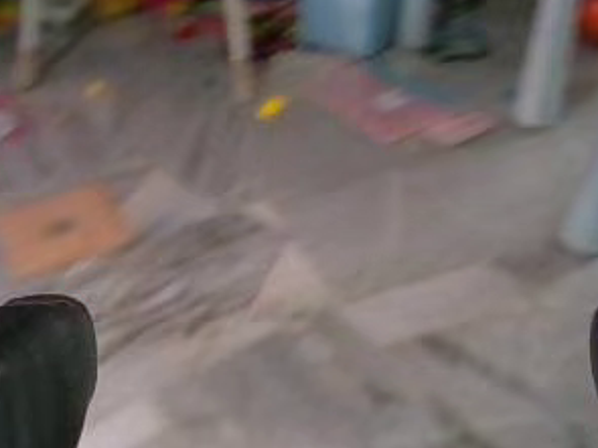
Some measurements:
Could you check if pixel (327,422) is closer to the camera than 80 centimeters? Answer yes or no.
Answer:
No
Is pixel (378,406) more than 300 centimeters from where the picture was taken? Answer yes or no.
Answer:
No
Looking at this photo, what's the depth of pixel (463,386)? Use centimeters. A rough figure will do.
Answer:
114 centimeters
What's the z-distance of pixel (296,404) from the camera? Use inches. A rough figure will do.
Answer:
44 inches
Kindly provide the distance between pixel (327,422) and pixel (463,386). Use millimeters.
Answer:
200 millimeters
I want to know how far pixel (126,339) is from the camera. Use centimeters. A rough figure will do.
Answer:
123 centimeters
